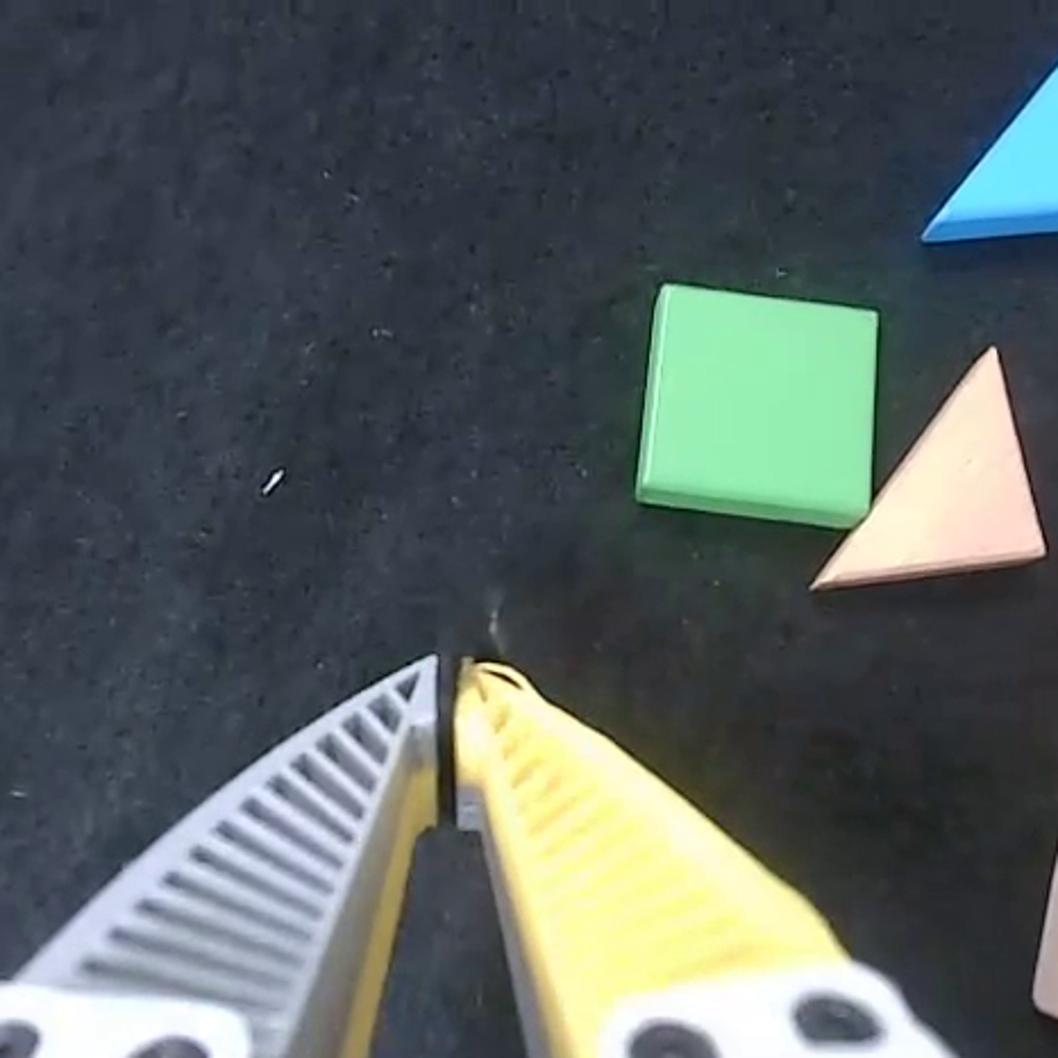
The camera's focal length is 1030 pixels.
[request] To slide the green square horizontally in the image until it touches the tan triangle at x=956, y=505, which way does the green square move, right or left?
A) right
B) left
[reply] A)
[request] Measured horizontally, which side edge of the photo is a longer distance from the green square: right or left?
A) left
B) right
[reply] A)
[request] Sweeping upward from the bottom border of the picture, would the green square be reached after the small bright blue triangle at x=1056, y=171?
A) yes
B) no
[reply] B)
